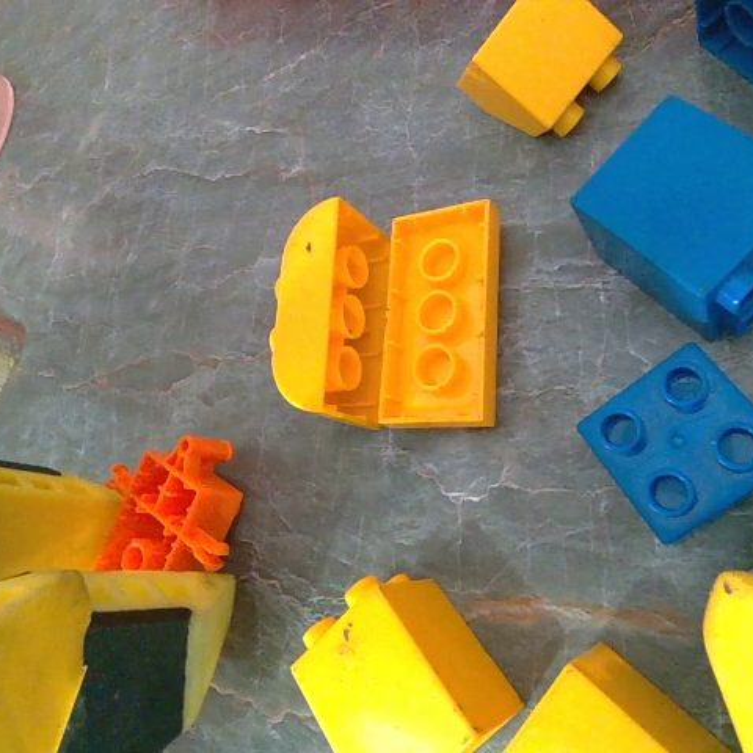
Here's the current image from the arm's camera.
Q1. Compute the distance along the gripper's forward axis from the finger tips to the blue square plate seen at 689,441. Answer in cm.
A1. 3.9 centimetres

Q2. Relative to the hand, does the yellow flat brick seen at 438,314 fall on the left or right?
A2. Right

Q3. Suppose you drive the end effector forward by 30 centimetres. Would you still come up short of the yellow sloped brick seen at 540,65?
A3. No

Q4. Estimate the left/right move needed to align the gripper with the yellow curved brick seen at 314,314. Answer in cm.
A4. 2.3 centimetres to the left

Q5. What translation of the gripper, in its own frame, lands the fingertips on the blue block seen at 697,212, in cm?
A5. 6.2 centimetres to the right / 4.7 centimetres up / 5.9 centimetres forward

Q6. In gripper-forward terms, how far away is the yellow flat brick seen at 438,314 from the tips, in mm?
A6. 97 millimetres

